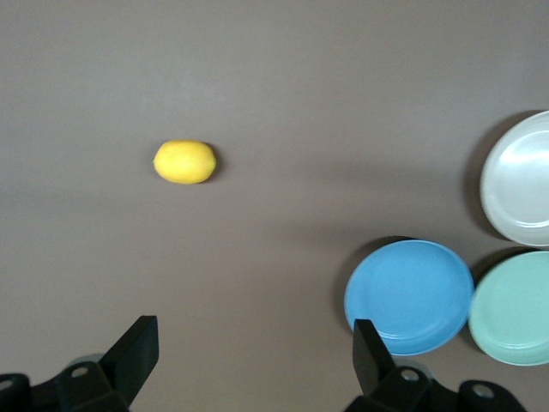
The lemon near (185, 162): how wide? Answer: The true width of the lemon near (185, 162) is 60mm.
The length of the lemon near (185, 162) is what? Answer: A ruler laid along the lemon near (185, 162) would read about 86mm.
I'd like the distance from the camera to the lemon near (185, 162). Answer: The picture puts the lemon near (185, 162) at a depth of 452mm.
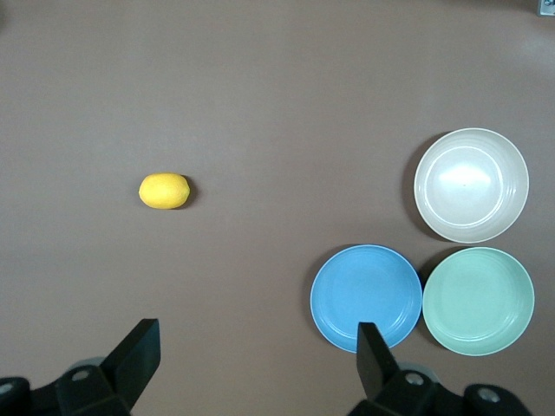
I'd like the distance from the camera to the lemon near (165, 190). Answer: The picture puts the lemon near (165, 190) at a depth of 553mm.
